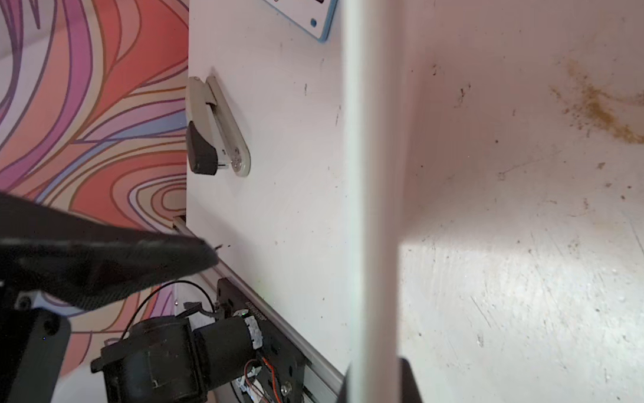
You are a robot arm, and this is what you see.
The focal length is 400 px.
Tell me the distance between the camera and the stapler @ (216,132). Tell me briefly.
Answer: Roughly 51.2 cm.
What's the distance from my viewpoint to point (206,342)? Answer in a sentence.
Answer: I'd say 46.5 cm.
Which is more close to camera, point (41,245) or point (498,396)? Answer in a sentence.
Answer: Pretty sure it's point (41,245).
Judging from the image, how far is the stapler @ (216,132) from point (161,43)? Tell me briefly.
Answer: Close to 23.5 cm.
